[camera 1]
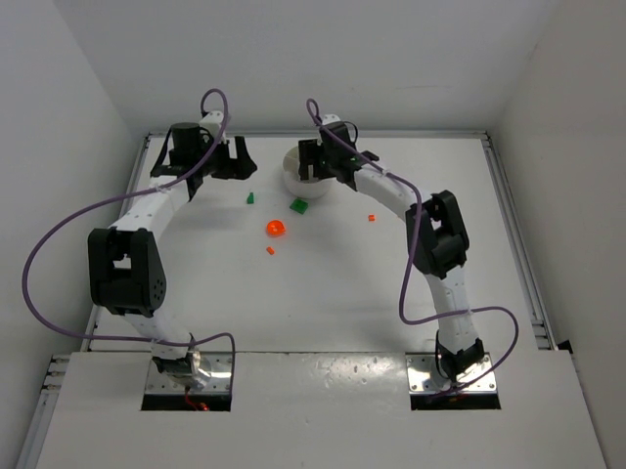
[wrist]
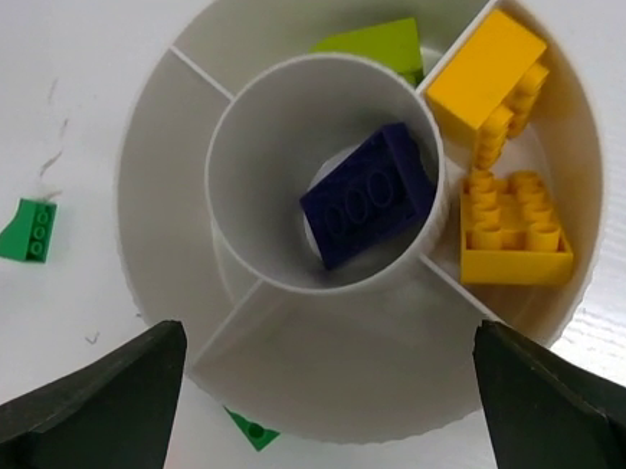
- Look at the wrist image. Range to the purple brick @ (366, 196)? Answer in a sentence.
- The z-distance from the camera to the purple brick @ (366, 196) is 19.7 cm.
